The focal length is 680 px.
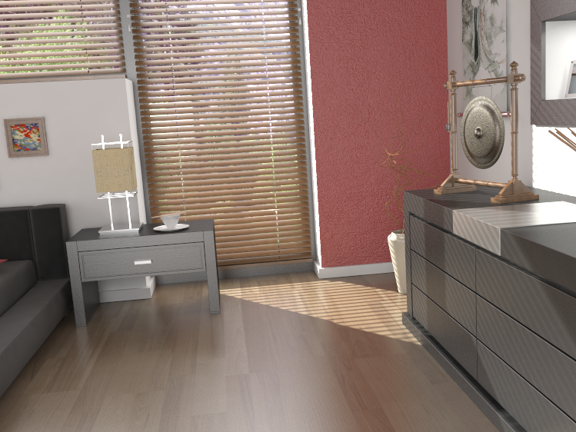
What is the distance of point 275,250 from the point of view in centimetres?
416

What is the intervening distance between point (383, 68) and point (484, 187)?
50.0 inches

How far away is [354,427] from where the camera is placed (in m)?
2.08

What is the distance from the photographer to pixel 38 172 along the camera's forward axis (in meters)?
3.68

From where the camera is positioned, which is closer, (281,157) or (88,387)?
(88,387)

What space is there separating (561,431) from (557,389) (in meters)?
0.10

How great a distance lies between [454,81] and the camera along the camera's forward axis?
273cm

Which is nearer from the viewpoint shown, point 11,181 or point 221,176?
point 11,181

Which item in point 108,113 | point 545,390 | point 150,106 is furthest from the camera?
point 150,106

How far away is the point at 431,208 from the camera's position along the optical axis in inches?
101

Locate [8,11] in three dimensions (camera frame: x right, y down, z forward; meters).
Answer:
(-1.54, -1.13, 3.87)

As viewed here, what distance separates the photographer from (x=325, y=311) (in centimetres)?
333

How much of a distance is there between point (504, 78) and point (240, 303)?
1819 millimetres

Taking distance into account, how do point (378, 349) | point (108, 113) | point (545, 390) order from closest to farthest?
point (545, 390)
point (378, 349)
point (108, 113)

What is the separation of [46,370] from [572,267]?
2109mm

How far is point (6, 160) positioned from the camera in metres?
3.65

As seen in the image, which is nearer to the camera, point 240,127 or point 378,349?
point 378,349

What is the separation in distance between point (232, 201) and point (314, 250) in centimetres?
58

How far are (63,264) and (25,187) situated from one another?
0.48 meters

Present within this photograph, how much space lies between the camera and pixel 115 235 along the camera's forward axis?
11.1ft

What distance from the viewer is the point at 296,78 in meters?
4.03

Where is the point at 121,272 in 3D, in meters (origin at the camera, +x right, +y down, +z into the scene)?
(-0.81, 0.28, 3.36)

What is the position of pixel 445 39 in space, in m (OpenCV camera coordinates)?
(0.90, -1.01, 3.89)
